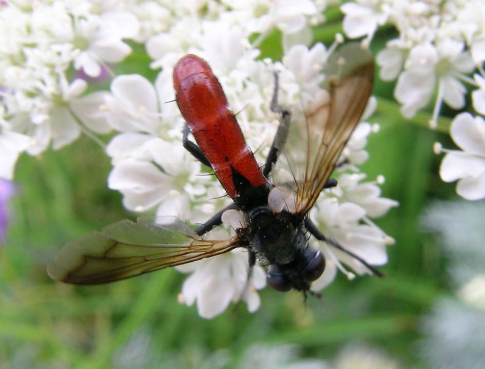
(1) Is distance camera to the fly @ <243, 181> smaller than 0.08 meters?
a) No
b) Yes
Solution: b) Yes
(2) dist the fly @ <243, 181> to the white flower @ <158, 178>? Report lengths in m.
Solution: 0.005 meters.
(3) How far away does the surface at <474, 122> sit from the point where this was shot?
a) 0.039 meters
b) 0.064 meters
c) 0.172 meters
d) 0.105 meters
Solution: a) 0.039 meters
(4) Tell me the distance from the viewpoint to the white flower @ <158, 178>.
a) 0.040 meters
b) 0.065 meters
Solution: a) 0.040 meters
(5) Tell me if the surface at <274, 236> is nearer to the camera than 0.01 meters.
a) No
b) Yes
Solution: a) No
